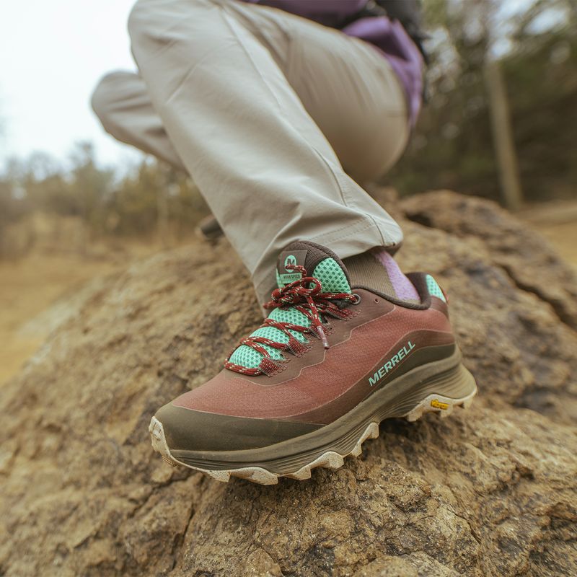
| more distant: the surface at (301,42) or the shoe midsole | surface at (301,42) |
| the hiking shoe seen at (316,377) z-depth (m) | 0.46 |
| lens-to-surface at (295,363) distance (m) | 0.46 |
